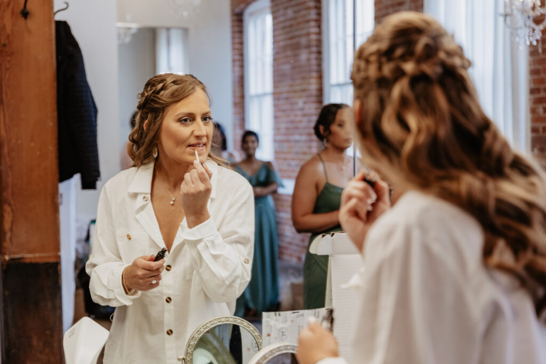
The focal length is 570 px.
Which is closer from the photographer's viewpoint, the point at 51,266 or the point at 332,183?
the point at 51,266

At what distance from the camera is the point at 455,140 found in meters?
0.75

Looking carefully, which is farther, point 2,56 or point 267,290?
point 267,290

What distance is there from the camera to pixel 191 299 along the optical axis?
5.20 feet

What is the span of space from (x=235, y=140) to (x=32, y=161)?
1.50 m

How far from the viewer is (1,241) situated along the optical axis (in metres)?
1.70

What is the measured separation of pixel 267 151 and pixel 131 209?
1902 millimetres

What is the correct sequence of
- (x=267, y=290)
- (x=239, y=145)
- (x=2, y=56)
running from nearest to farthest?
(x=2, y=56) < (x=239, y=145) < (x=267, y=290)

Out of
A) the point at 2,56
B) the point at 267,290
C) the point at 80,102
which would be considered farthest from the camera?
the point at 267,290

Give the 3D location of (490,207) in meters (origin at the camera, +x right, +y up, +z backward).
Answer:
(0.27, -0.03, -0.72)

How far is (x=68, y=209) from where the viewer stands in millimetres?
3016

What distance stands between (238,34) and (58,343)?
173 cm

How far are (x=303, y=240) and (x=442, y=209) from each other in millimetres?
2703

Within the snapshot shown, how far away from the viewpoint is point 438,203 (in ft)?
2.36

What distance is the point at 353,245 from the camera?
4.72 ft

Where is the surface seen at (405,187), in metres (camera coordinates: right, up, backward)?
(0.18, -0.01, -0.78)

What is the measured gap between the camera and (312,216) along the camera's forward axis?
2.91m

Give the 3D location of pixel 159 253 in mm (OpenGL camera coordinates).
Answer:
(-285, -180, -1439)

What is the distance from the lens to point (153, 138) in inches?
65.7

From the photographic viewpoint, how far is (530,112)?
347cm

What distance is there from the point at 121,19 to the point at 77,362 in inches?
67.7

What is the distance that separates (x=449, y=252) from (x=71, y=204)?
8.63 feet

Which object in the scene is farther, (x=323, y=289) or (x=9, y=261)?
(x=323, y=289)
